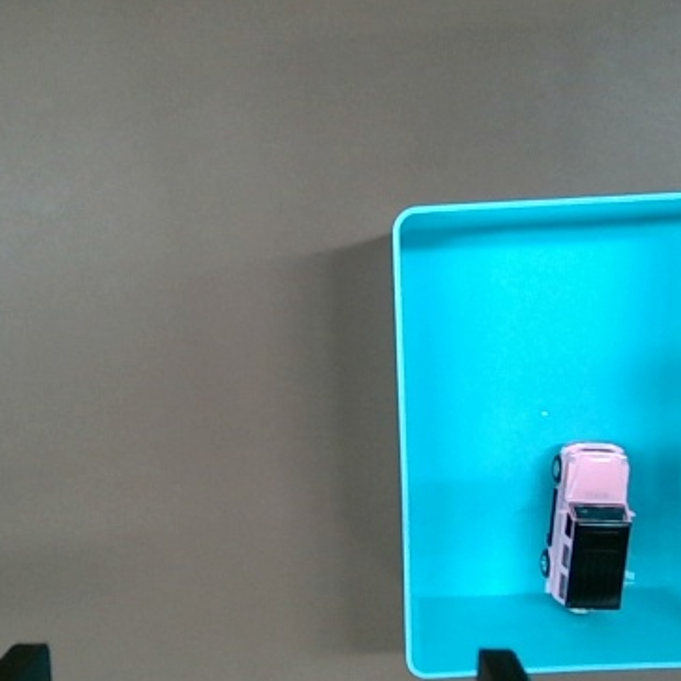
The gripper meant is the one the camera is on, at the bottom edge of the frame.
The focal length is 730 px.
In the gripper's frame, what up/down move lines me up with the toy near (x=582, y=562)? down 10.6 centimetres
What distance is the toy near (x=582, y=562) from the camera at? 54.5 centimetres
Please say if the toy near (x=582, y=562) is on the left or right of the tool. right
